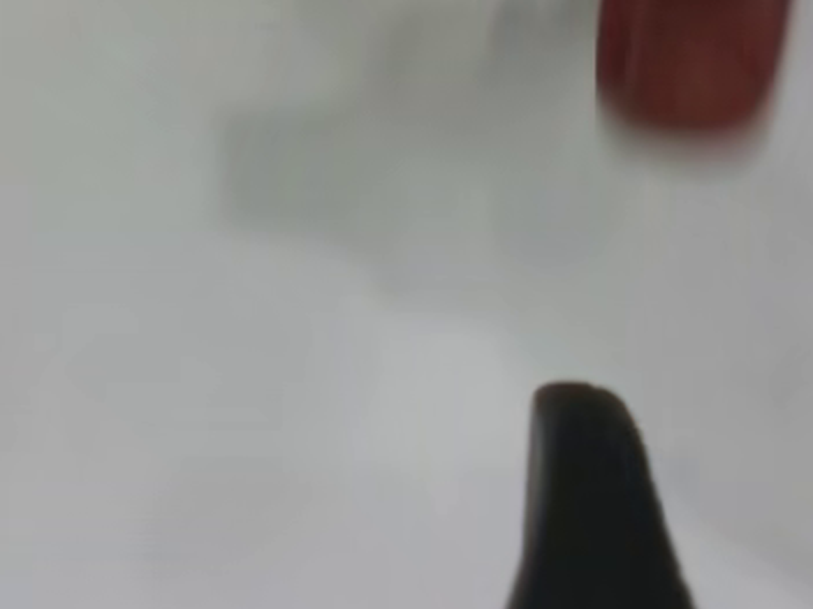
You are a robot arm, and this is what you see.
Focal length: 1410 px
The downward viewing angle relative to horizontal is 63°.
